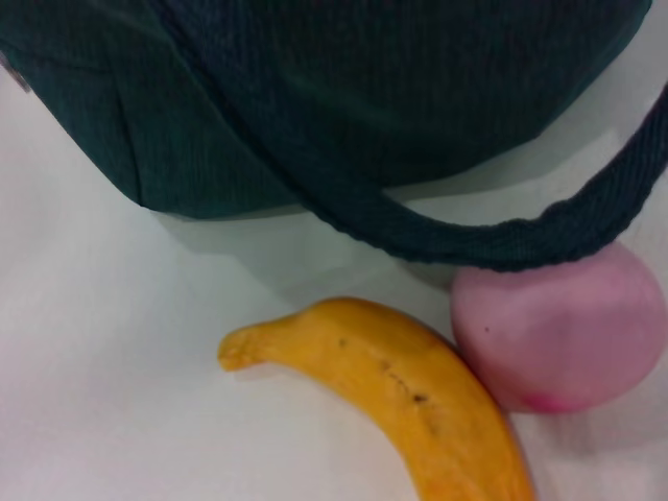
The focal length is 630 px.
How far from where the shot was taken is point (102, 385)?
23.5 centimetres

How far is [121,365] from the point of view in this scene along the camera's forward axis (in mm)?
237

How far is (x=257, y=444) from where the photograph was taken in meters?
0.216

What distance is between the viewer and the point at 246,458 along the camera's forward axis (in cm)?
21.5

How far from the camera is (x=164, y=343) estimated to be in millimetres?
236

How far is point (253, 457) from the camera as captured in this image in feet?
0.705

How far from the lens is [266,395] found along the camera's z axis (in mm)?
220

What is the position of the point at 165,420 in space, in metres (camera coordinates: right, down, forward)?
(-0.062, 0.059, 0.225)

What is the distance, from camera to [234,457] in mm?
217

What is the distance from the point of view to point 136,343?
0.783ft
